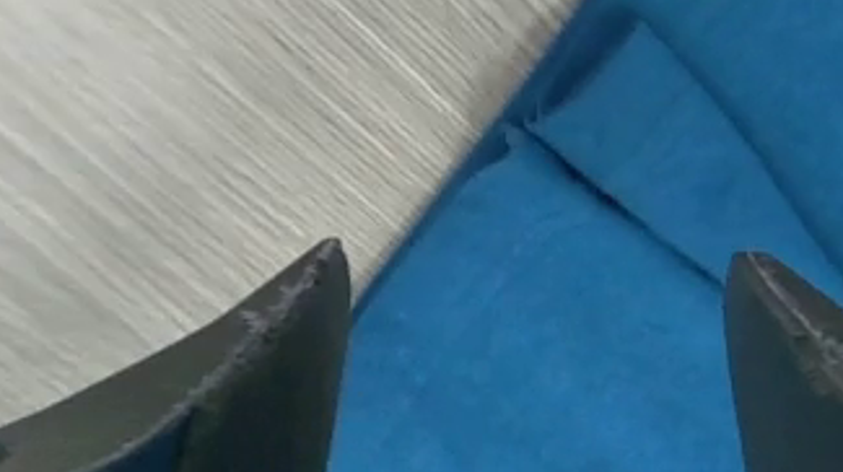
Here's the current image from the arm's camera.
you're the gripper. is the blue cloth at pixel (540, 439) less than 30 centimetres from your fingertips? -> yep
